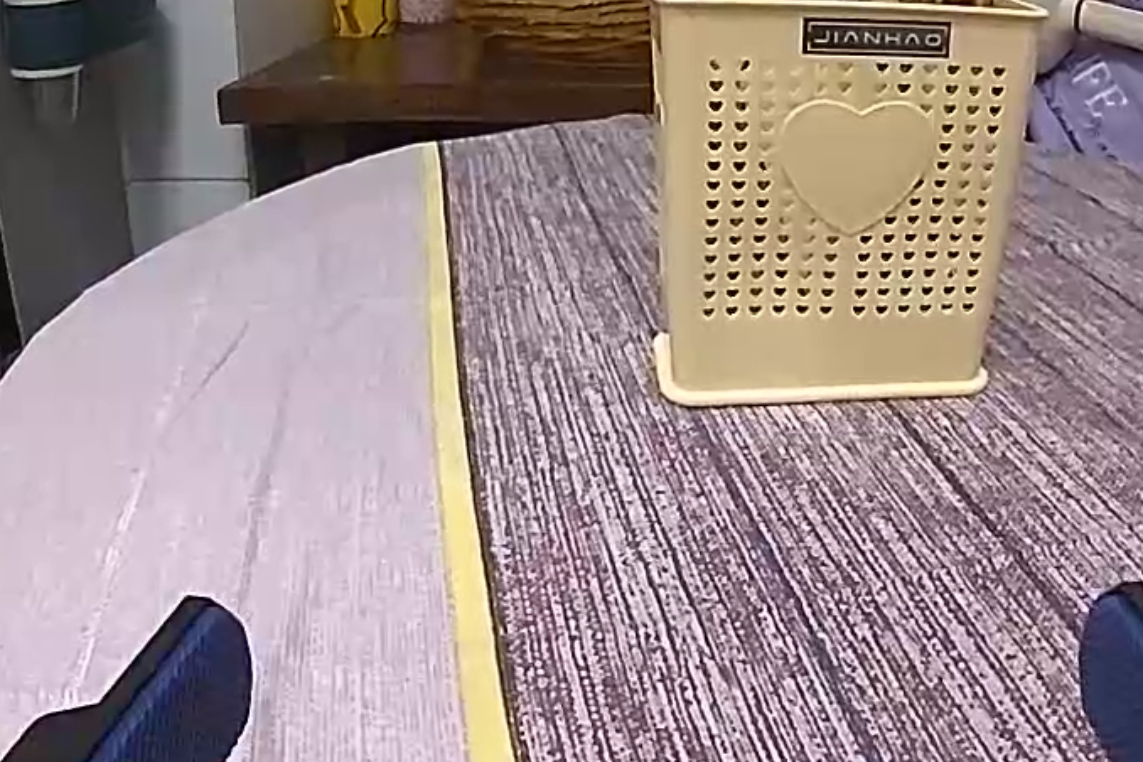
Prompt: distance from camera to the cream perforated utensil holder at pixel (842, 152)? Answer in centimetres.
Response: 35.7 centimetres.

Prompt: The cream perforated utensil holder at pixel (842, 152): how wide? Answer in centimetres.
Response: 13.2 centimetres.

